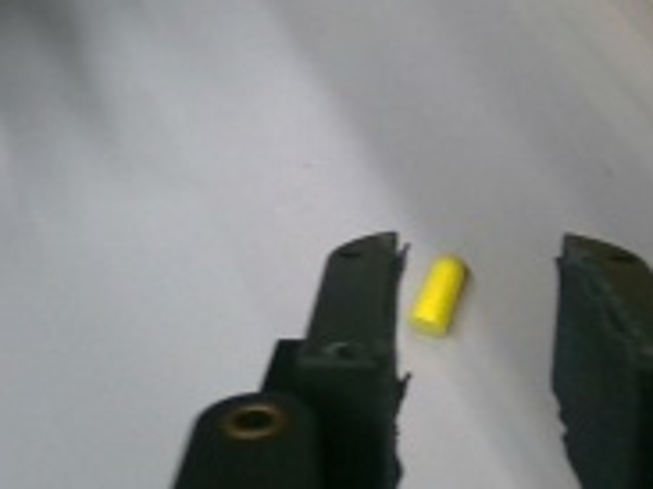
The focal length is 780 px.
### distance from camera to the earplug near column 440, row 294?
It's roughly 24.0 centimeters from the lens.

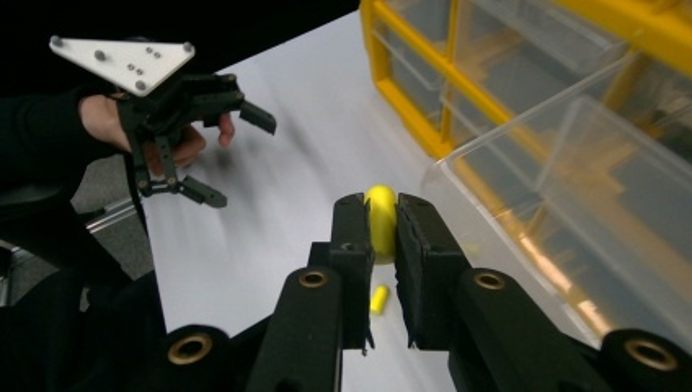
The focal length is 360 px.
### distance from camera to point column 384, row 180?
It's roughly 37.6 centimeters from the lens.

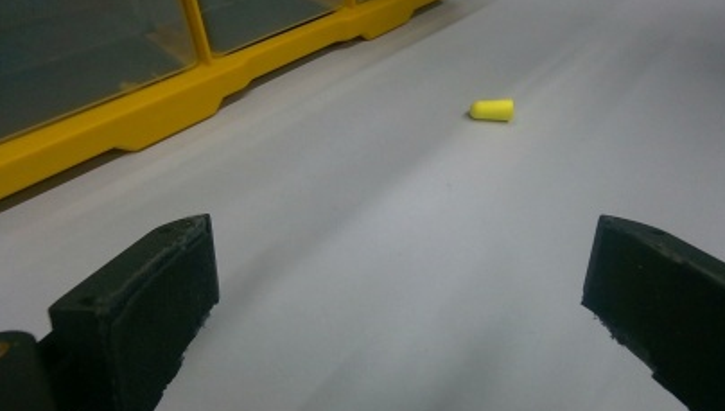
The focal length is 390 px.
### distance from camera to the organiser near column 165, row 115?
It's roughly 21.0 centimeters from the lens.

